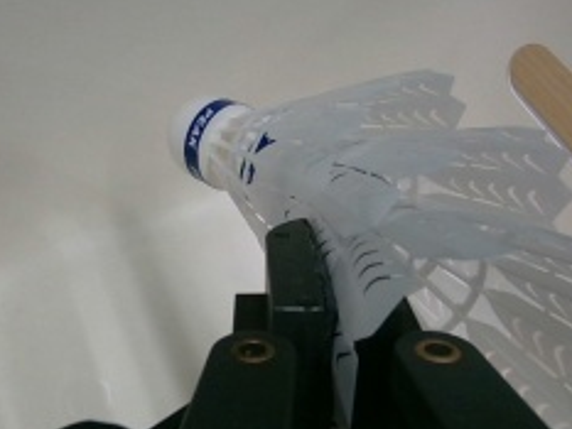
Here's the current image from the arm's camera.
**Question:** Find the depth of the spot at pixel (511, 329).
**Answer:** approximately 11.6 cm

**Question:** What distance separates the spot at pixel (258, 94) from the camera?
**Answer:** approximately 24.3 cm

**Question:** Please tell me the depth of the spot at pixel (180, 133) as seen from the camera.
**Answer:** approximately 15.2 cm

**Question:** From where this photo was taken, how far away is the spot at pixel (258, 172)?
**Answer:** approximately 12.1 cm

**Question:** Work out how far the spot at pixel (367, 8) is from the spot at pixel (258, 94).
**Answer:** approximately 5.8 cm

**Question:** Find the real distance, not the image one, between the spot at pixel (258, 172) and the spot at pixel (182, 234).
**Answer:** approximately 14.8 cm

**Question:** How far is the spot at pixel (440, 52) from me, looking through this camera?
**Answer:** approximately 24.7 cm

